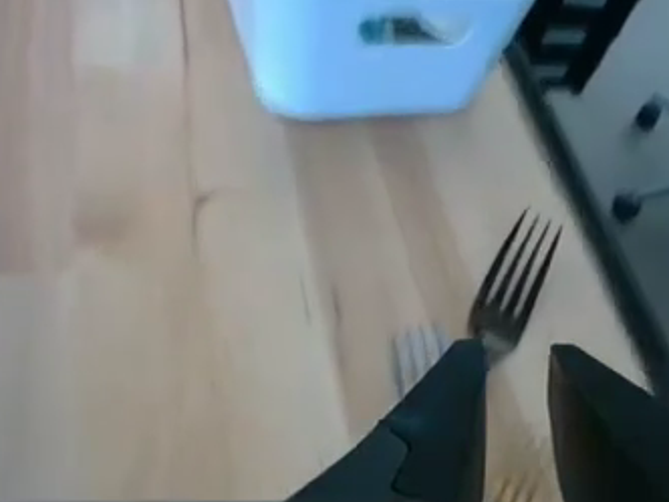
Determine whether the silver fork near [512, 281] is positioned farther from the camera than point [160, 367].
yes
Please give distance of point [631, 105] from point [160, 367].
1778 mm
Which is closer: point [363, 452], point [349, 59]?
point [363, 452]
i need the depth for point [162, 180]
301 mm
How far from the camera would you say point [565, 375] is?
87 mm
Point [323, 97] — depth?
322 mm
